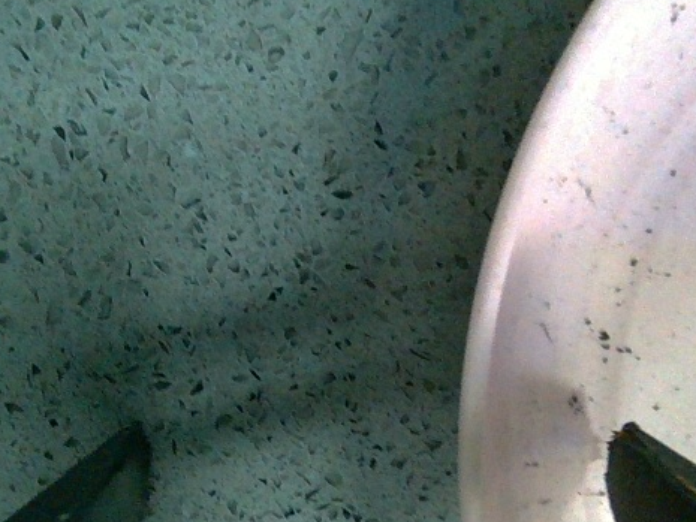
1. Robot, how far up or down in your own frame do you need to shift to line up with the cream-beige plate @ column 639, row 296?
Up by 0.019 m
2. Determine the left-right offset of the cream-beige plate @ column 639, row 296 from the fingertips.
Right by 0.049 m
3. Moving forward 0.04 m along where it's aimed, does the hand stay short of the cream-beige plate @ column 639, row 296?
No
